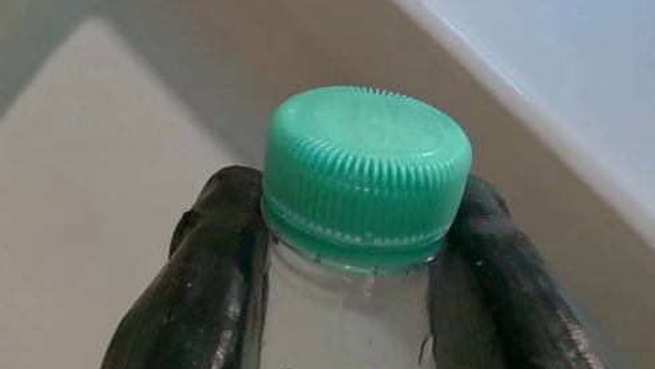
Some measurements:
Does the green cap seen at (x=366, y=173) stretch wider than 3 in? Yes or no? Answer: no
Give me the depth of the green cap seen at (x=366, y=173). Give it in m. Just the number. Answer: 0.070
